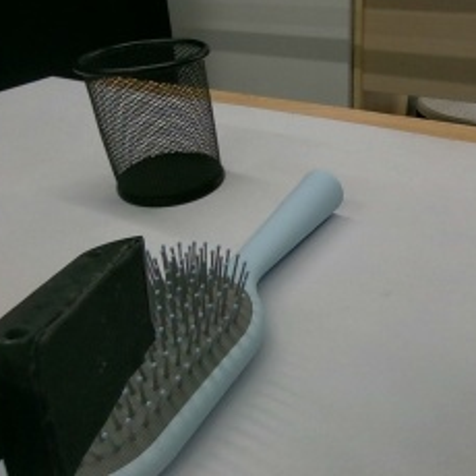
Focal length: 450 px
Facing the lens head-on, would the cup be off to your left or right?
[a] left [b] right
b
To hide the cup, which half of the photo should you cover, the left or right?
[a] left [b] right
a
